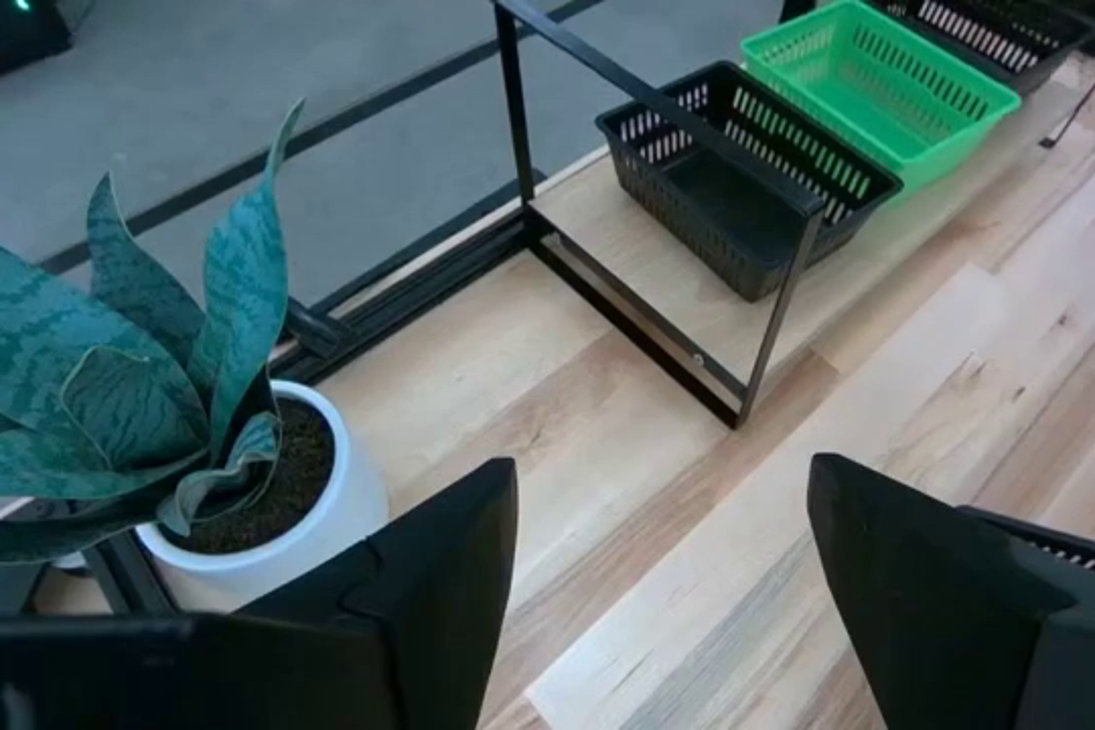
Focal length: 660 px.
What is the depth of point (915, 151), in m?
0.49
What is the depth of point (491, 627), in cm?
8.9
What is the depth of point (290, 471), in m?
0.31
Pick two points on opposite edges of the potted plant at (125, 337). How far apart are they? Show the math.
Real size ≈ 15.7 cm
Endpoints: (94, 192), (174, 565)
Size in pixels = sqrt((174 - 94)^2 + (565 - 192)^2) = 381 px
